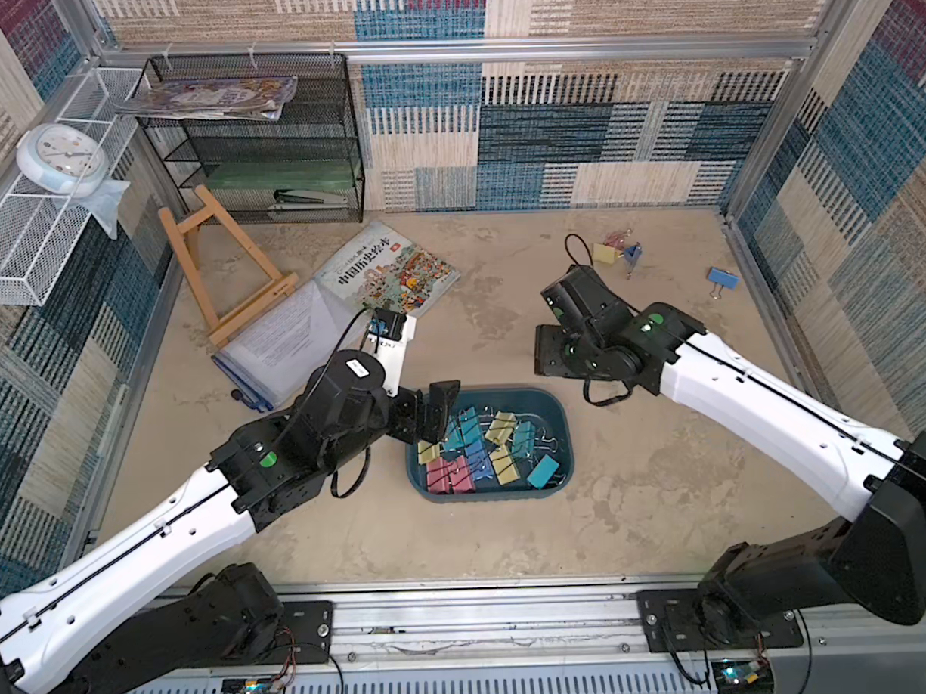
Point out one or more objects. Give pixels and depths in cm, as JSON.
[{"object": "magazine on rack top", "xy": [261, 99], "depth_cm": 88.4}, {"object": "white round clock", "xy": [76, 162], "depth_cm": 77.2}, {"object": "wooden tabletop easel", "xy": [218, 333], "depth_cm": 99.3}, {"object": "black mesh shelf rack", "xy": [301, 165], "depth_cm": 110.5}, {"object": "aluminium base rail", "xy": [505, 641], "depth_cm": 74.0}, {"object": "black stapler on shelf", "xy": [283, 196], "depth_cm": 112.4}]
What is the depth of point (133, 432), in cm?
93.6
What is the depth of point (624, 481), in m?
0.873
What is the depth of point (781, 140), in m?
1.089
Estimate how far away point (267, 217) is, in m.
1.093
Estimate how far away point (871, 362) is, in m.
0.882
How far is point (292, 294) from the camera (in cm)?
108.2
